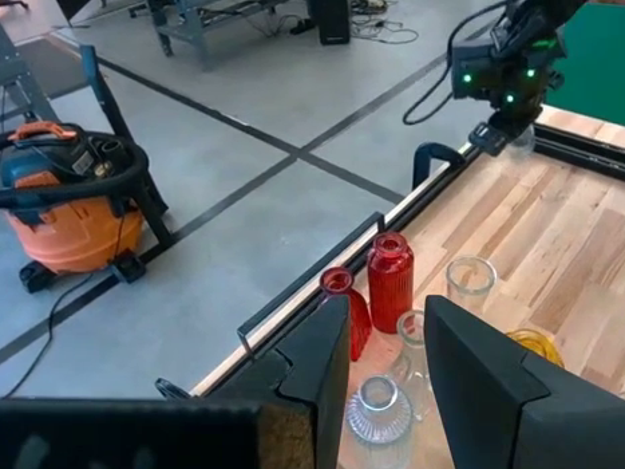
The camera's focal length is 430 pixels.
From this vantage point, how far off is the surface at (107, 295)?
Around 74.5 inches.
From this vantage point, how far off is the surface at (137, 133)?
Around 113.8 inches.
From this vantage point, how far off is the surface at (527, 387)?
Around 2.3 inches.
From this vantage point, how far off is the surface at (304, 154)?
Around 98.0 inches.
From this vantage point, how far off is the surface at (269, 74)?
Around 130.8 inches.
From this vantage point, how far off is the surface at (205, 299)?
Around 71.1 inches.
